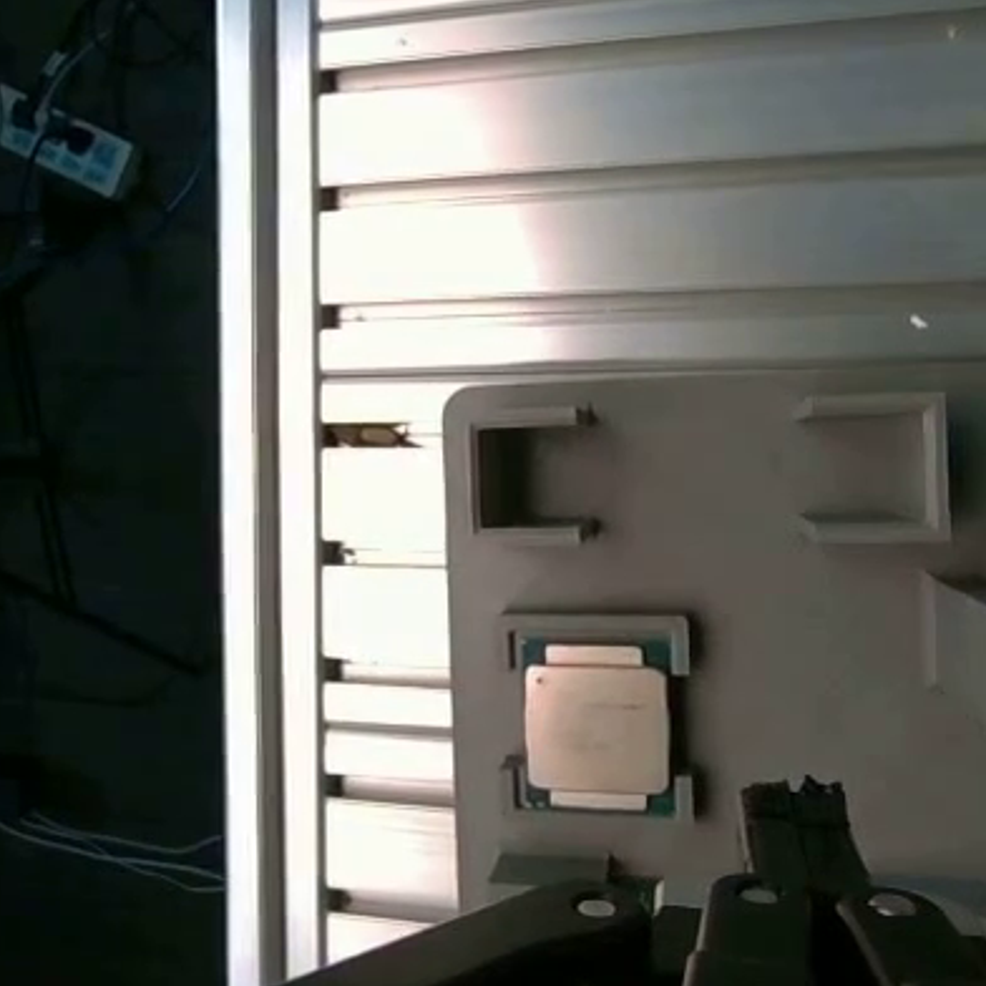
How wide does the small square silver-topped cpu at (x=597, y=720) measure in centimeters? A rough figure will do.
About 4cm.
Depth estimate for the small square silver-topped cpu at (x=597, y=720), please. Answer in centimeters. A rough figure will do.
About 29cm.
